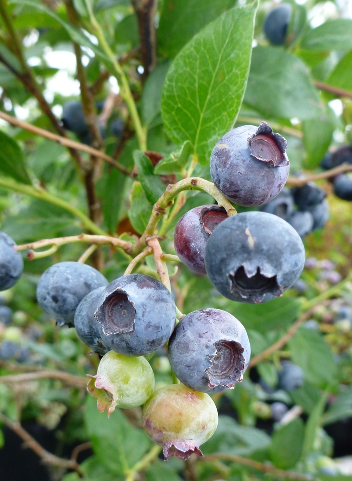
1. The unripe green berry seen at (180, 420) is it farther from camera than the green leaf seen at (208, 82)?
no
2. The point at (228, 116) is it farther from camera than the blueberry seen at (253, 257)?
yes
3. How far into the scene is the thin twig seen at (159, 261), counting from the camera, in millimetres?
about 102 mm
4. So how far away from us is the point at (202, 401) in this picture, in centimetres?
about 10.2 cm
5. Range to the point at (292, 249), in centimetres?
about 8.5 cm
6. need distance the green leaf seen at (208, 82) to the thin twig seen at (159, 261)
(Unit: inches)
about 1.8 in
